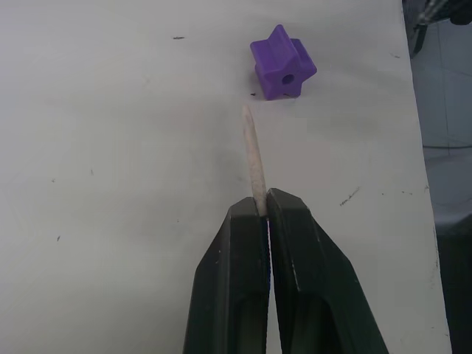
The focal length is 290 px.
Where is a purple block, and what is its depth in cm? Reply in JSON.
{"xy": [284, 64], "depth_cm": 15.4}
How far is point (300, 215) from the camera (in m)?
0.075
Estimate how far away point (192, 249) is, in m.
0.121
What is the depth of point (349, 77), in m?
0.189
